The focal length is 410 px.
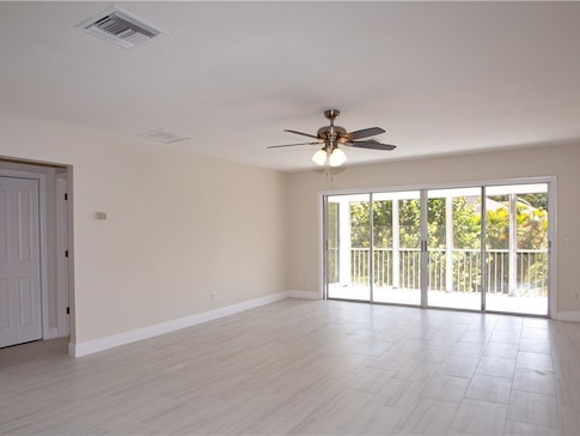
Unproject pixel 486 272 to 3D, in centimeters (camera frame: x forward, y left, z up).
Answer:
(687, -317, -88)

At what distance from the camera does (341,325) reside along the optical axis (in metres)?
6.01

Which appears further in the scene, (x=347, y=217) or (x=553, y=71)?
(x=347, y=217)

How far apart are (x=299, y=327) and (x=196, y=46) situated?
431 centimetres

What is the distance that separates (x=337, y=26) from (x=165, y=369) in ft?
11.5

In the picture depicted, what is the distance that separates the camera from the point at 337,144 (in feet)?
13.1

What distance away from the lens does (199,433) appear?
9.37 feet

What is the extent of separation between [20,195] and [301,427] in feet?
14.9

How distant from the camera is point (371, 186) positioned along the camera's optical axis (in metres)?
7.55

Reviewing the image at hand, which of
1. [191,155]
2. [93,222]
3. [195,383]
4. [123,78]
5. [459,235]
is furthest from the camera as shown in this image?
[459,235]

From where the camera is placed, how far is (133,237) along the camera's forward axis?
517 centimetres

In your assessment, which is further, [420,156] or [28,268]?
[420,156]

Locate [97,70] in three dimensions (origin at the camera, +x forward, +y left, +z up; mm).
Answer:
(2852, 1360, 1043)

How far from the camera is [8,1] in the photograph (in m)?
1.96

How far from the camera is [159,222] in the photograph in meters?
5.54

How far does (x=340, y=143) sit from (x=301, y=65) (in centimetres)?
123

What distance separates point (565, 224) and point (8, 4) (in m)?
6.93

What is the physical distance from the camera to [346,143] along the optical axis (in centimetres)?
399

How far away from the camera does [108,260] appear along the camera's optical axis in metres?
4.87

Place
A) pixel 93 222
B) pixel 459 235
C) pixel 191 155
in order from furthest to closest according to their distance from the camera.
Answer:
pixel 459 235 > pixel 191 155 > pixel 93 222

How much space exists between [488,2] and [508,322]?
519 cm

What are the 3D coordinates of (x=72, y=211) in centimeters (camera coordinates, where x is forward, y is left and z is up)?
(451, 244, 7)
